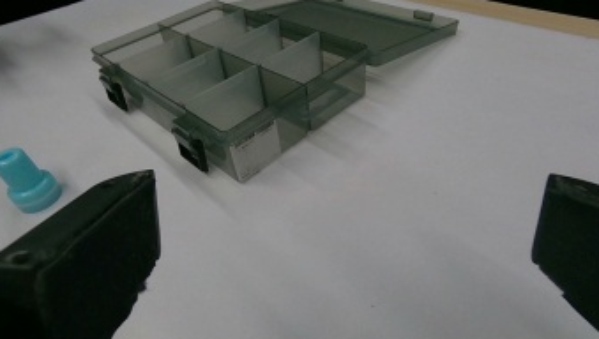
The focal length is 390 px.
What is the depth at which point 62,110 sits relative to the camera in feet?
1.111

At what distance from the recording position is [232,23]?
351mm

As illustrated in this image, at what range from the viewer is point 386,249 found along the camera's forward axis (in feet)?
0.635

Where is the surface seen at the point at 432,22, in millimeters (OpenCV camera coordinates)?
(132, -147, 373)

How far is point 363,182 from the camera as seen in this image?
0.230 m

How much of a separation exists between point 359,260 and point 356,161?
73 millimetres

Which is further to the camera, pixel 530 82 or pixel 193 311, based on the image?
pixel 530 82

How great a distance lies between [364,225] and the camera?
0.676 ft

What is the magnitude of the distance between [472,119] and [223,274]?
19.0cm

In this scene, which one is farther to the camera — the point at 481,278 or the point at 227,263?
the point at 227,263

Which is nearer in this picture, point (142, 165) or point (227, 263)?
point (227, 263)

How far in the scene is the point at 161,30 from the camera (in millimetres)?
352

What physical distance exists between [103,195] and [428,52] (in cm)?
32.2

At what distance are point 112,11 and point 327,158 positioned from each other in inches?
17.60

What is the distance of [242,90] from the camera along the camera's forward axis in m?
0.269

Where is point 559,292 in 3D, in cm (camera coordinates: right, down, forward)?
(11.3, 5.3, 16.5)

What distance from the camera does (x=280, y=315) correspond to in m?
0.176

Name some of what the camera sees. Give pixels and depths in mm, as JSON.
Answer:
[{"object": "small blue stepped plug", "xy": [23, 179], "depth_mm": 234}]
